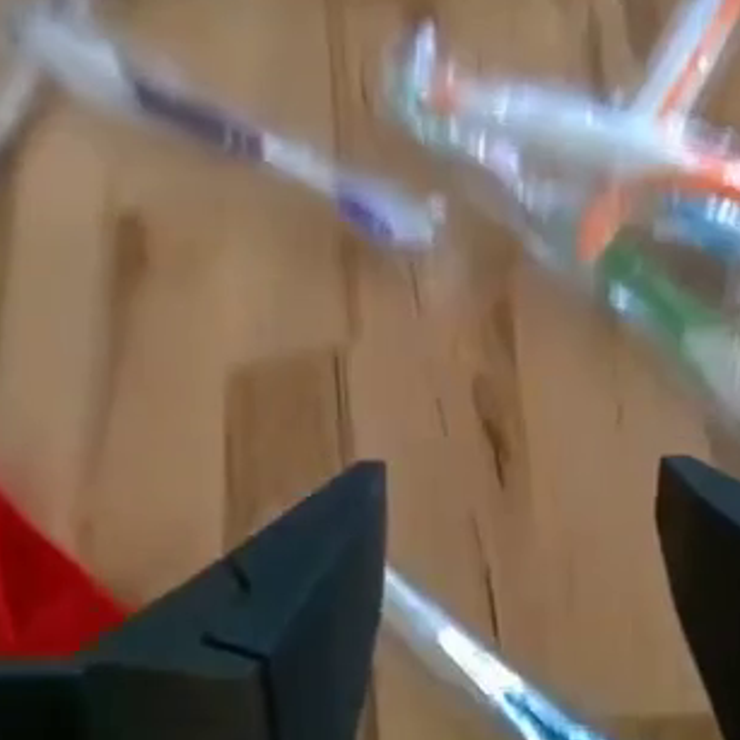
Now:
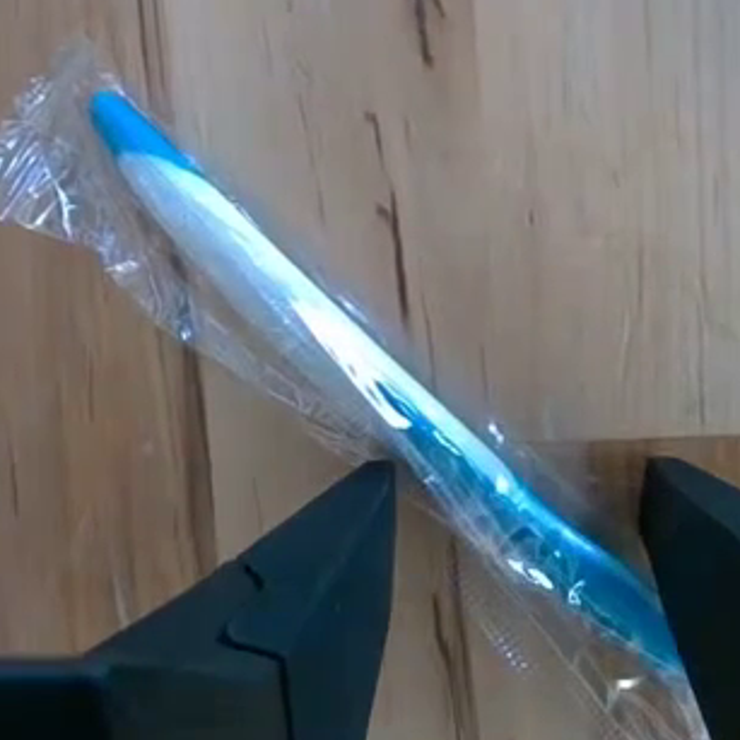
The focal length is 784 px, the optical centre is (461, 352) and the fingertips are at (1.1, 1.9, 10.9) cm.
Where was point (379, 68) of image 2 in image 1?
[476, 492]
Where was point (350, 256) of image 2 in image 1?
[462, 599]
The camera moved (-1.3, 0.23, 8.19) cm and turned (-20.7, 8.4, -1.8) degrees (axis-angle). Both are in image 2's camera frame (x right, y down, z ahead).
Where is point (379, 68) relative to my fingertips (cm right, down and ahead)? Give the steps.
Match in image 1: (476, 492)
Lens distortion: small
Without the rotation = (476, 492) rotated by (20.7, -8.4, 1.8) degrees = (359, 204)
Shift in y = 204 - 68 = 136 px
Pixels from centre = 204 - 352 = -148 px
Depth = (focal length × move down - pixels from centre × move ahead) / shift = (784 × 0.23 - (-148) × 8.19) / 136 = (180.32 - (-1212.12)) / 136 = 1392.44 / 136 = 10.2 cm
Right of the camera = (x - centre x) × depth / focal length = (379 - 461) × 10.2 / 784 = -1.1 cm
Down from the camera = (y - centre y) × depth / focal length = (68 - 352) × 10.2 / 784 = -3.7 cm
Offset = (right, down, depth) - fingertips = (-1.1, -3.7, 10.2) - (1.1, 1.9, 10.9) = (-2.2, -5.6, -0.7) cm
Between the fingers? no
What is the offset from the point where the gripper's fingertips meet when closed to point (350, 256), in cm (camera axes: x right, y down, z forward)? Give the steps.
Match in image 1: (462, 599)
Lens distortion: small
Without the rotation = (462, 599) rotated by (20.7, -8.4, 1.8) degrees = (344, 307)
Shift in y = 307 - 256 = 51 px
Pixels from centre = 307 - 352 = -45 px
Depth = (focal length × move down - pixels from centre × move ahead) / shift = (784 × 0.23 - (-45) × 8.19) / 51 = (180.32 - (-368.55)) / 51 = 548.87 / 51 = 10.8 cm
Right of the camera = (x - centre x) × depth / focal length = (350 - 461) × 10.8 / 784 = -1.5 cm
Down from the camera = (y - centre y) × depth / focal length = (256 - 352) × 10.8 / 784 = -1.3 cm
Offset = (right, down, depth) - fingertips = (-1.5, -1.3, 10.8) - (1.1, 1.9, 10.9) = (-2.6, -3.2, -0.1) cm
Between the fingers? no
